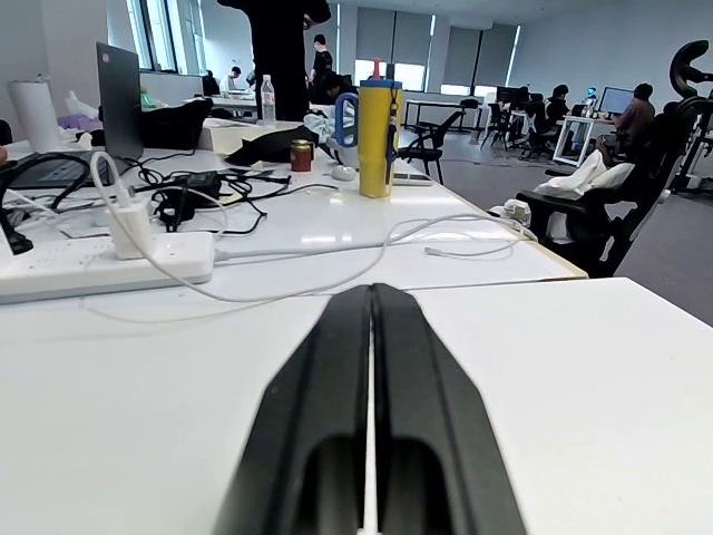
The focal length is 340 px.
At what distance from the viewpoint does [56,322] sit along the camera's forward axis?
0.956ft

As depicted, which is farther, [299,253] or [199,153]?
[199,153]

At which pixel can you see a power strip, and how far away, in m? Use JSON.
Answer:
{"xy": [100, 261], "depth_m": 0.341}

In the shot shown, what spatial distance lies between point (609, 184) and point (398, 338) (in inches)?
54.19

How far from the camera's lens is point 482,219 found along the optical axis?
0.592 m

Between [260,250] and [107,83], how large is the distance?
47.6cm

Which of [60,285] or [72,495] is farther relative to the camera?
[60,285]

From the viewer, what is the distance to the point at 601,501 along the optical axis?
181 mm

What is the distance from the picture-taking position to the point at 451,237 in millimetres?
513

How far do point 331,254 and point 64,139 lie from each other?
1.010 meters

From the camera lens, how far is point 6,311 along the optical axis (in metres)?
0.302

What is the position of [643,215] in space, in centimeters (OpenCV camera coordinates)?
(95.0, -22.9, 114.0)

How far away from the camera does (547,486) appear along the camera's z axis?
187 mm

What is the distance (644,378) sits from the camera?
26.3 cm

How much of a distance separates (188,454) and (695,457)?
30.5 centimetres

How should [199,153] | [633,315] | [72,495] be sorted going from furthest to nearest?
1. [199,153]
2. [633,315]
3. [72,495]

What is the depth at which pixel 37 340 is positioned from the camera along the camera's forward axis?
0.886ft

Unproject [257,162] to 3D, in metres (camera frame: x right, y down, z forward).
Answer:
(-0.278, -0.327, 0.910)

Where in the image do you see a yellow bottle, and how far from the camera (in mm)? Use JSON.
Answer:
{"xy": [377, 137], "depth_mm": 635}
